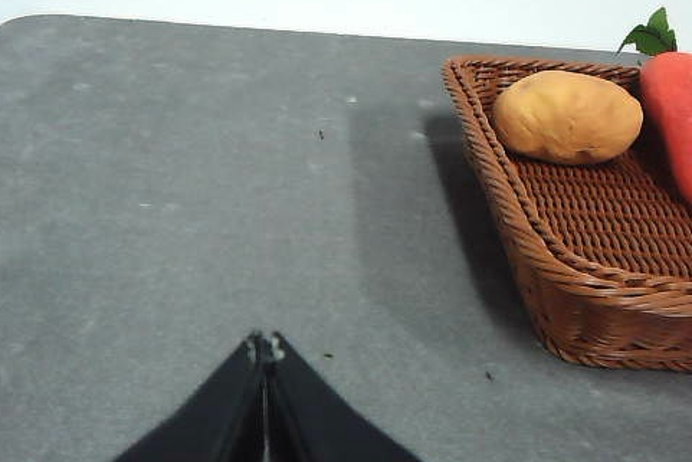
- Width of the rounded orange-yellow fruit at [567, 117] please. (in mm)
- The width across the rounded orange-yellow fruit at [567, 117] works out to 60 mm.
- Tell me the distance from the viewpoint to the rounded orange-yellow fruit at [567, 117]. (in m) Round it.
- In this image, the depth of the rounded orange-yellow fruit at [567, 117] is roughly 0.43 m.
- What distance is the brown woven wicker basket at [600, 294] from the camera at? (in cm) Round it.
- The estimated depth of the brown woven wicker basket at [600, 294] from the camera is 25 cm.
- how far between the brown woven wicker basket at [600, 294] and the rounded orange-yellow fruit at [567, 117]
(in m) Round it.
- The direct distance between the brown woven wicker basket at [600, 294] and the rounded orange-yellow fruit at [567, 117] works out to 0.21 m.
